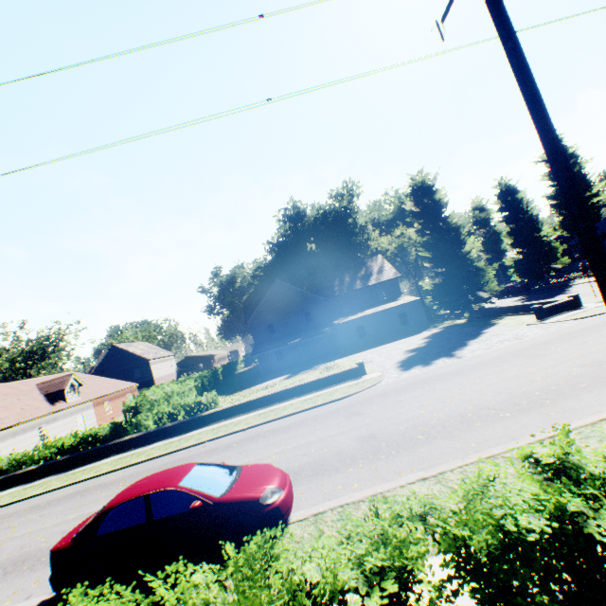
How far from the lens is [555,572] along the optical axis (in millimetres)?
2701

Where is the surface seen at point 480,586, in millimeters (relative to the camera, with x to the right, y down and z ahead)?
(1550, 2475, 2645)

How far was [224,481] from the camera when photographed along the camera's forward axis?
6750 mm

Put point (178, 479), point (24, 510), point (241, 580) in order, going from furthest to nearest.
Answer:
1. point (24, 510)
2. point (178, 479)
3. point (241, 580)

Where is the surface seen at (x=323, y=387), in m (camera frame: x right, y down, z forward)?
(1.26, 5.26, 18.81)

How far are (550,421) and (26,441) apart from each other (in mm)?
38685

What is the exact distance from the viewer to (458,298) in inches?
1185

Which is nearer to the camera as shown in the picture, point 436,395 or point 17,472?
point 436,395

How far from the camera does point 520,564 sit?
2.54m

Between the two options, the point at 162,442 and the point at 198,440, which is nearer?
the point at 198,440

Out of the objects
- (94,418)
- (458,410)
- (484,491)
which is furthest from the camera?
(94,418)

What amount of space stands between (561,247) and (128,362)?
67254 millimetres

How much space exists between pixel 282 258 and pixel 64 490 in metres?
48.7

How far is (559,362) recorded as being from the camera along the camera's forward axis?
11.2 meters

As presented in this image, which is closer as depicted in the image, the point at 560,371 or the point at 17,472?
the point at 560,371

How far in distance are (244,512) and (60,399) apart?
1524 inches

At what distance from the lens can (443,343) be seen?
22031 mm

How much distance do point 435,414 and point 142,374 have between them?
5481 cm

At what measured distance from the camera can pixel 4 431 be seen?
2614cm

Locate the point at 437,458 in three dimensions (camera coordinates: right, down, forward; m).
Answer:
(3.26, 3.76, 7.32)

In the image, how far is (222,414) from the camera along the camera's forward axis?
1862cm

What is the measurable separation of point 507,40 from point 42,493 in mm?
23338

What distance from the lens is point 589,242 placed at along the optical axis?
4.61 m
